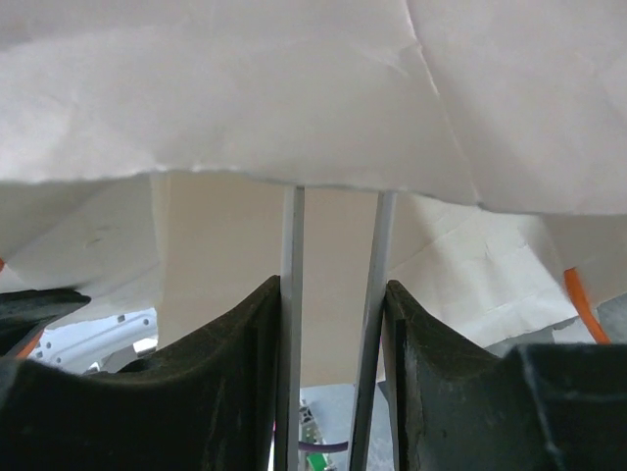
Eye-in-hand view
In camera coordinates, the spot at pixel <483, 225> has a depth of 19.1 cm.
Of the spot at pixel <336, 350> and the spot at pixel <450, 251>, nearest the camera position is the spot at pixel <450, 251>.
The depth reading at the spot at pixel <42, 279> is 13.9 cm.
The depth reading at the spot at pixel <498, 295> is 19.5 cm.
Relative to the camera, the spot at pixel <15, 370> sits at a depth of 3.6 cm.
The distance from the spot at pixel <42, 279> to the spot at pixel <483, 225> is 17.2 cm.
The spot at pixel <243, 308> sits 11.3 cm from the camera.
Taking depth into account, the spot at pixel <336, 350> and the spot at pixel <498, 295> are 10.5 cm apart.
